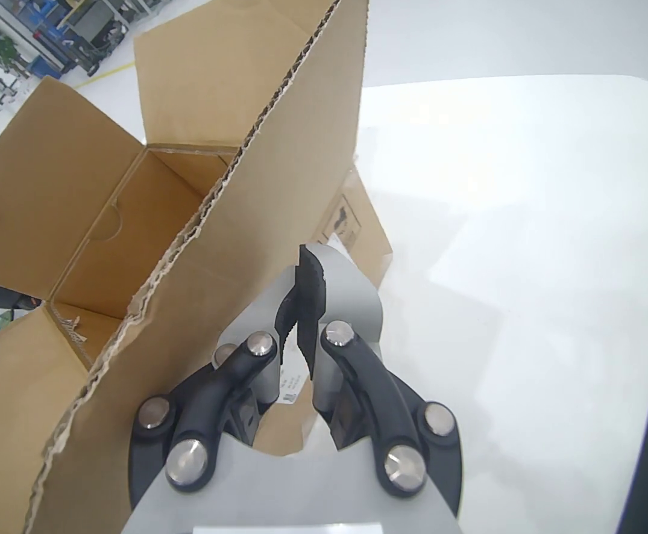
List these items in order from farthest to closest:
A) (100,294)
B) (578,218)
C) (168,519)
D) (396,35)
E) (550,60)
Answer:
(396,35)
(550,60)
(100,294)
(578,218)
(168,519)

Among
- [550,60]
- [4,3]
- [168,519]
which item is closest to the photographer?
[168,519]

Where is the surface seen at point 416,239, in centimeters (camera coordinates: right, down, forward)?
(10.1, -3.0, 32.9)

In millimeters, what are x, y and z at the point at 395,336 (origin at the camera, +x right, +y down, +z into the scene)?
(70, 71, 299)

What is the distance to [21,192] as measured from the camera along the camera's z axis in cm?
25.6

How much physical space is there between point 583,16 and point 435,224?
4.986 ft

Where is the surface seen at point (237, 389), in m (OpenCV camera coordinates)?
(-0.023, 0.032, 0.073)

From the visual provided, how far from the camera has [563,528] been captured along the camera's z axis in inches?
7.82

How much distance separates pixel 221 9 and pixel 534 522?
1.560ft

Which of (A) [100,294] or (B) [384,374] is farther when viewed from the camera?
(A) [100,294]

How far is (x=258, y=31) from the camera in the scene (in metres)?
0.21

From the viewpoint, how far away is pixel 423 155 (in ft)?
1.20

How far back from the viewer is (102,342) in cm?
27.2

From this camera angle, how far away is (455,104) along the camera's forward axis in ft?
1.24

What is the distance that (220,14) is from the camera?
0.23m

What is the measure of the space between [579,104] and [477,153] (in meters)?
0.12

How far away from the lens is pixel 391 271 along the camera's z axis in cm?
32.6

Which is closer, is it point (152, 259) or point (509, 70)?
point (152, 259)

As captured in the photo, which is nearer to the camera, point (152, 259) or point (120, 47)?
point (152, 259)

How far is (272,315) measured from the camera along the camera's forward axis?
0.10 meters

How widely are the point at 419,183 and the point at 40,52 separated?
6417 mm

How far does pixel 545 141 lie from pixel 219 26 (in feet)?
1.13

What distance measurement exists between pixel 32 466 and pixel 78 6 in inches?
226.61
